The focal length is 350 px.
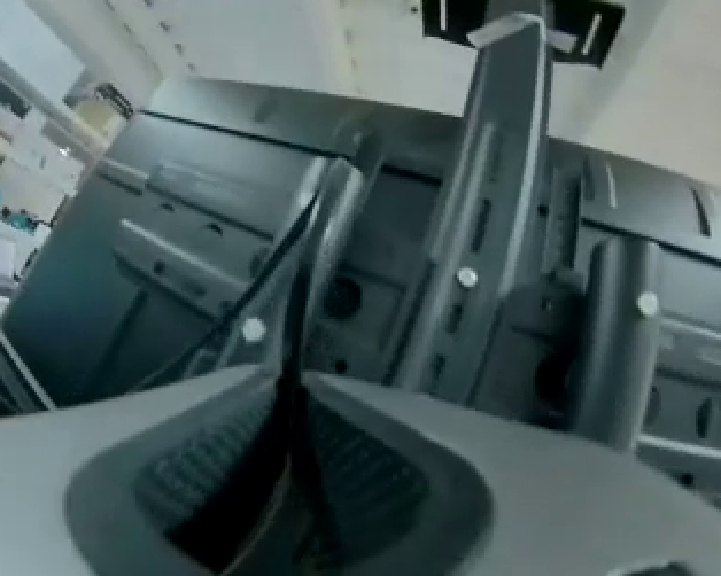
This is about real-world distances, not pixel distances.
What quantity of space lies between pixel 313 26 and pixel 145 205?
1745 mm

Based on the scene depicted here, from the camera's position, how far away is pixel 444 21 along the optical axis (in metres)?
0.404

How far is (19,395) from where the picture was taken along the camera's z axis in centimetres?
35.3

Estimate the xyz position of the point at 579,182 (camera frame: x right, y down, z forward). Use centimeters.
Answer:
(22.9, -9.4, 32.9)

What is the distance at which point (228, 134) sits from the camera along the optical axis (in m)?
0.446

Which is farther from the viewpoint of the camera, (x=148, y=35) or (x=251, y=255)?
(x=148, y=35)

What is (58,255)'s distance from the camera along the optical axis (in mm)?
432

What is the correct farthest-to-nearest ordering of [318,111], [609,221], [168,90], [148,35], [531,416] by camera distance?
[148,35], [168,90], [318,111], [609,221], [531,416]

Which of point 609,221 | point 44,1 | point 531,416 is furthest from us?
point 44,1

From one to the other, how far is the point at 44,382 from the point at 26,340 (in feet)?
0.287

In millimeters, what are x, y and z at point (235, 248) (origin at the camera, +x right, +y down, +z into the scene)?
(-109, -31, 291)

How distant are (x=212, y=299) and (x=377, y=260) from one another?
0.142 meters

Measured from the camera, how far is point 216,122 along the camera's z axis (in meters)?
0.455

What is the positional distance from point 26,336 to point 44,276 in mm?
101

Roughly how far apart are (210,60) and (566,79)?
2600mm

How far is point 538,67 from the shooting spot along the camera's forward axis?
0.929 feet

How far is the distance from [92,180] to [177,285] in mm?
380

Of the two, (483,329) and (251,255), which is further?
(251,255)

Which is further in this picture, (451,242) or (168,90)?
(168,90)

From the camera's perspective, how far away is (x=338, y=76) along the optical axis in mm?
1893

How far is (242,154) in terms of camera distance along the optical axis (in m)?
0.429

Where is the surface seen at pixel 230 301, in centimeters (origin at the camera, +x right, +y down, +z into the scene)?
(-10.6, 1.5, 27.9)

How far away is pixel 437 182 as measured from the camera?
38.5 centimetres
